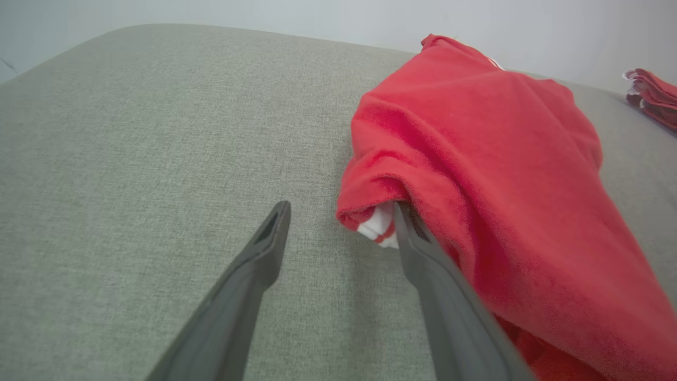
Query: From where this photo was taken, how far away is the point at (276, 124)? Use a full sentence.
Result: The point at (276, 124) is at a depth of 20.1 cm.
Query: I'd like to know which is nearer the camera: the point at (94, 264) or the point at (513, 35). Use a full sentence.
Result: For the point at (94, 264) versus the point at (513, 35), closer to the camera is the point at (94, 264).
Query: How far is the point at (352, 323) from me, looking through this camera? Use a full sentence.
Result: Measured from the camera, the point at (352, 323) is 12.8 cm away.
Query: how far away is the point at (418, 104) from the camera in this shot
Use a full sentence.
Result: The estimated depth of the point at (418, 104) from the camera is 14.3 cm.
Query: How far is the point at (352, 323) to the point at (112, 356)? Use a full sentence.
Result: The straight-line distance between the point at (352, 323) and the point at (112, 356) is 11.2 cm.
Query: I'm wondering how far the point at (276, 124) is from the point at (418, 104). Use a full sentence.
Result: In the real scene, the point at (418, 104) and the point at (276, 124) are separated by 11.1 cm, point to point.
